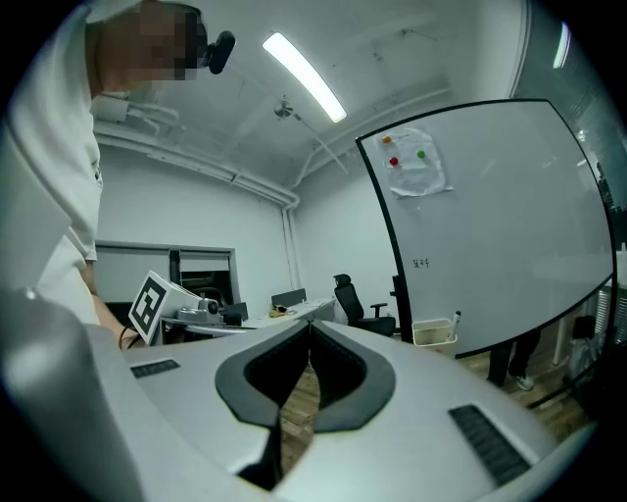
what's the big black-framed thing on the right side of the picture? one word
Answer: Whiteboard
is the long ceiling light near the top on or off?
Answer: The ceiling light is on.
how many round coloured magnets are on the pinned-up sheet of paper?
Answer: There are three coloured magnets on the paper.
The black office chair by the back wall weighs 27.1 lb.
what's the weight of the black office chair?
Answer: 27.1 lb
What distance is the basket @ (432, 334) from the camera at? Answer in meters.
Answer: 0.33 m
